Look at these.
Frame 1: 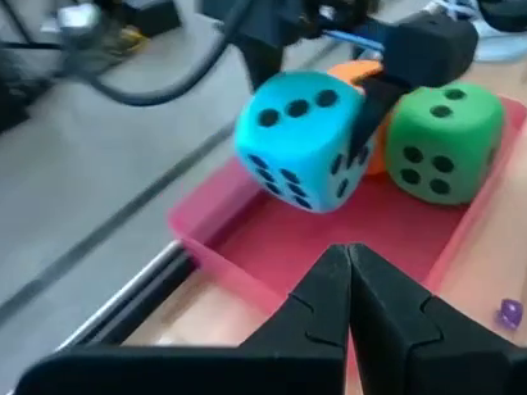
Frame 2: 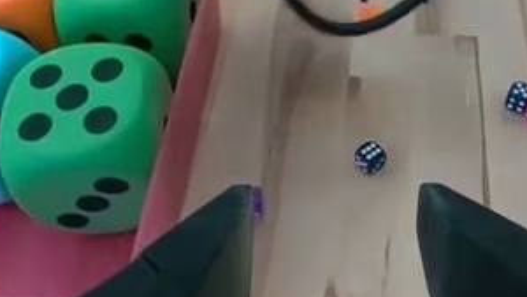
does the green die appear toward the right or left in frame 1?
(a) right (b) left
(a) right
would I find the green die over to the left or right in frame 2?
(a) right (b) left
(b) left
